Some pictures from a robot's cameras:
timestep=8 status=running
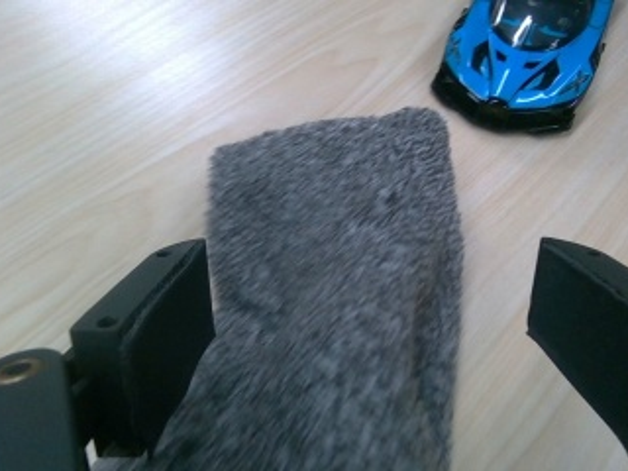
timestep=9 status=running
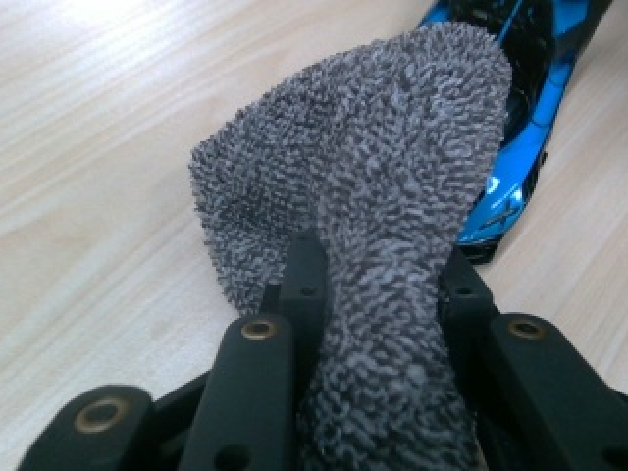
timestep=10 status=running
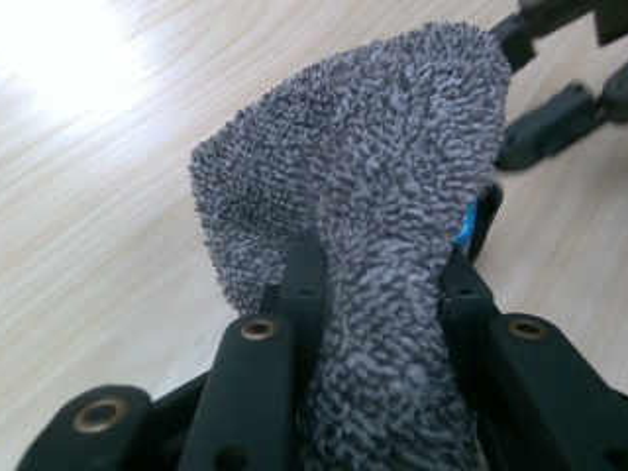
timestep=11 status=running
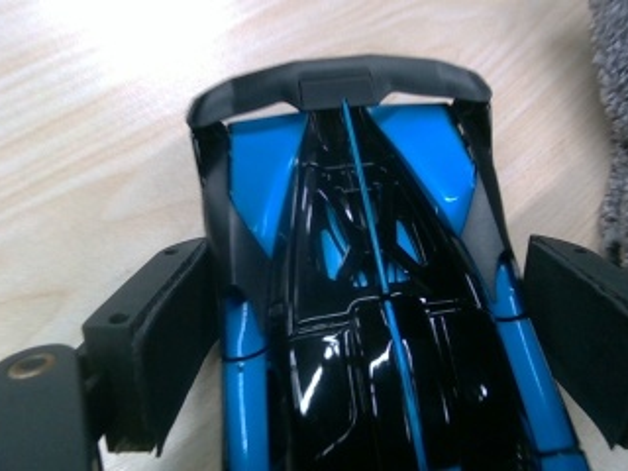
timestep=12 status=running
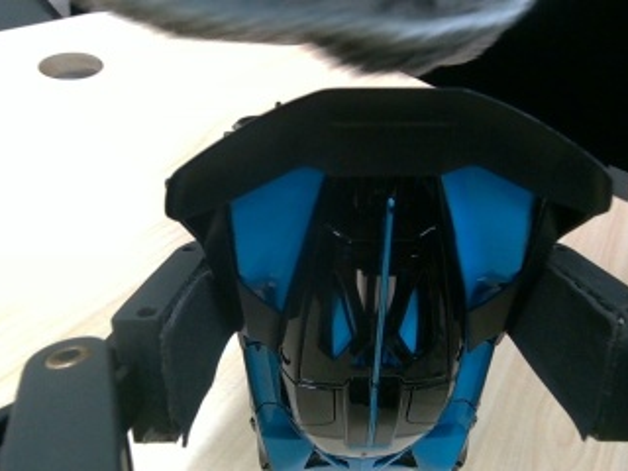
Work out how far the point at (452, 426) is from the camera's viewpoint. 9.4 centimeters.
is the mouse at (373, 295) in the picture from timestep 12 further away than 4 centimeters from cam Yes.
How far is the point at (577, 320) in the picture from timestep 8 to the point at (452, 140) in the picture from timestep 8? 13.1 centimeters.
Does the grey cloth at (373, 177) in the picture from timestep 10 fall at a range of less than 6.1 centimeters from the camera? No.
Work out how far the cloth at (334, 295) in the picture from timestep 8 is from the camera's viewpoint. 13.5 centimeters.
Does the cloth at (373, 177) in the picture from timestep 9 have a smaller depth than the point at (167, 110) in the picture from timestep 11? Yes.
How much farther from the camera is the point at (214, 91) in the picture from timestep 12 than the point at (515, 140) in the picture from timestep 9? 22.8 centimeters.
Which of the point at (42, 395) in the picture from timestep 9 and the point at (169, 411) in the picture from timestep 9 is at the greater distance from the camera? The point at (42, 395) in the picture from timestep 9.
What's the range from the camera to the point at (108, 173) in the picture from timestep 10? 21.5 centimeters.
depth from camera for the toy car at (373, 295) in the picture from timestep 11 7.5 centimeters.
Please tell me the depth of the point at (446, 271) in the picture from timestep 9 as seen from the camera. 8.1 centimeters.
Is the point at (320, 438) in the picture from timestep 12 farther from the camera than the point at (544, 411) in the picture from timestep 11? Yes.
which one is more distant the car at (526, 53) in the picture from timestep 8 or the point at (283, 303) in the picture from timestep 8 The car at (526, 53) in the picture from timestep 8.
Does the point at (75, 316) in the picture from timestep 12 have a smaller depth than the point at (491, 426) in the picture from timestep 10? No.
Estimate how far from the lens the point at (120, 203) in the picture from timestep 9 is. 15.6 centimeters.
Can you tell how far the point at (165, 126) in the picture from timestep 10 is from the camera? 23.2 centimeters.
